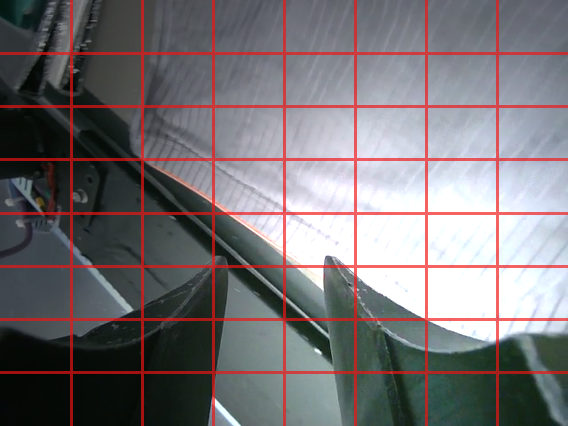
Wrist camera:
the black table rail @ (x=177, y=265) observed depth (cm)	28
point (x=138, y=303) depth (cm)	32
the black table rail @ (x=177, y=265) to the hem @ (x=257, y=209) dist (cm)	10
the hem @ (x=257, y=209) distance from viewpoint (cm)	23
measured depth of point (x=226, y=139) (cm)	23
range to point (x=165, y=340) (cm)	7
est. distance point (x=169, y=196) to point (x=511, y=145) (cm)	24
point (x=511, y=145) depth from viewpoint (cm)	16
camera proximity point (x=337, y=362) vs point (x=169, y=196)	point (x=337, y=362)
